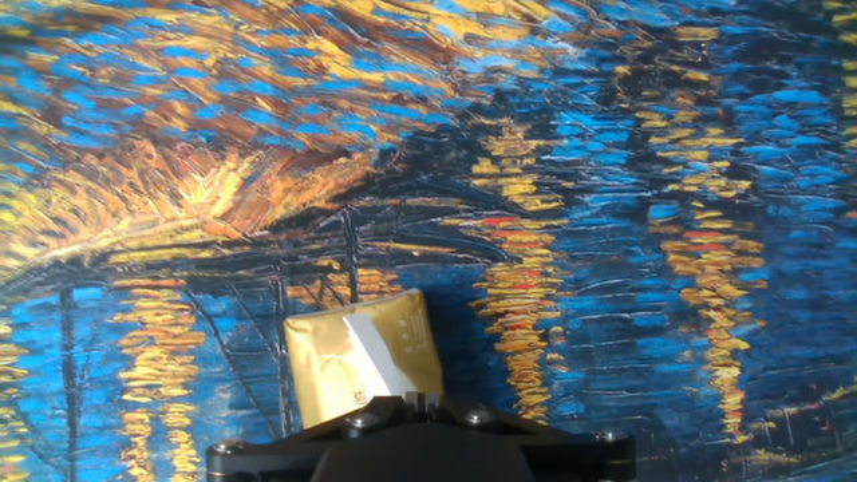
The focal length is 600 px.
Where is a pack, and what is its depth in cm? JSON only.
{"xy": [328, 368], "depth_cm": 36.2}
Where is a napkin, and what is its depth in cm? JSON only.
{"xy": [379, 354], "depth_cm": 31.9}
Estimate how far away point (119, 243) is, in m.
0.424
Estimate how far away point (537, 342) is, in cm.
42.6
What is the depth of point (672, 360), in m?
0.428
